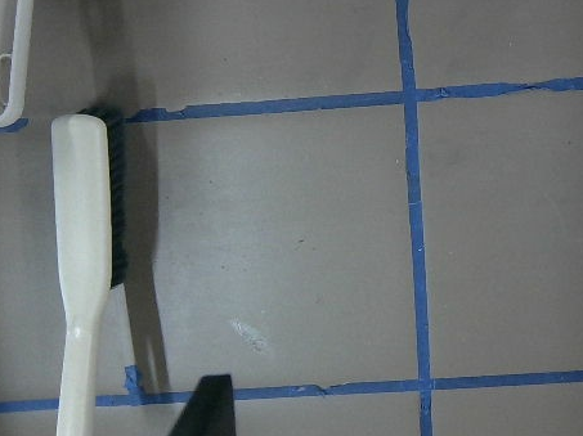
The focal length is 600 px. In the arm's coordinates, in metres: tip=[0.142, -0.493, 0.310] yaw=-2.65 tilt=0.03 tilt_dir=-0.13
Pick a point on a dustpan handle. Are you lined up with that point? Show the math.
Dustpan handle: pixel (5, 16)
Spot straight below the gripper: (394, 206)
Gap right in the picture ~ -0.252 m
Gap up in the picture ~ 0.143 m
Picture right, in the arm's axes = (cos(yaw), sin(yaw)) = (cos(-2.65), sin(-2.65)) = (-0.882, -0.472)
Picture up, in the arm's axes = (-sin(yaw), cos(yaw)) = (0.472, -0.882)
Move = gap right * picture right + gap up * picture up = -0.252 * (-0.882, -0.472) + 0.143 * (0.472, -0.882) = (0.290, -0.007) m
Goal = tip + move = (0.142, -0.493) + (0.290, -0.007) = (0.432, -0.500) m
Distance to move = sqrt(0.290**2 + (-0.007)**2) = 0.290 m
Lined up (within 0.02 m)? 0.290 >= 0.02, so no
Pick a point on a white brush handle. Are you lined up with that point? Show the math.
White brush handle: pixel (79, 136)
Spot straight below the gripper: (394, 206)
Gap right in the picture ~ -0.218 m
Gap up in the picture ~ 0.062 m
Picture right, in the arm's axes = (cos(yaw), sin(yaw)) = (cos(-2.65), sin(-2.65)) = (-0.882, -0.472)
Picture up, in the arm's axes = (-sin(yaw), cos(yaw)) = (0.472, -0.882)
Move = gap right * picture right + gap up * picture up = -0.218 * (-0.882, -0.472) + 0.062 * (0.472, -0.882) = (0.222, 0.048) m
Goal = tip + move = (0.142, -0.493) + (0.222, 0.048) = (0.364, -0.445) m
Distance to move = sqrt(0.222**2 + 0.048**2) = 0.227 m
Lined up (within 0.02 m)? 0.227 >= 0.02, so no
